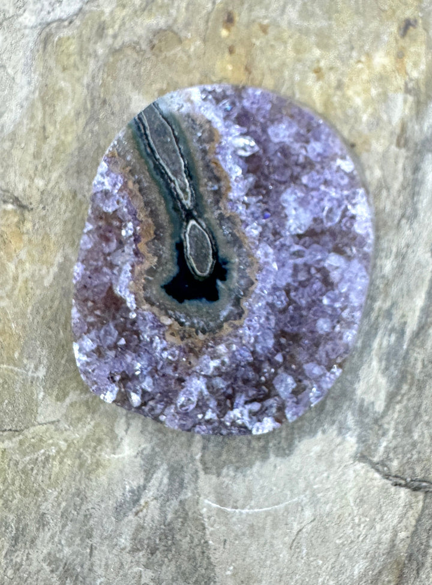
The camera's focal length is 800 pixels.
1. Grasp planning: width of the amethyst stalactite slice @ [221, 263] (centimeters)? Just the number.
2.9
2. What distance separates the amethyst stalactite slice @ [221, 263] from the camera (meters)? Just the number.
0.081
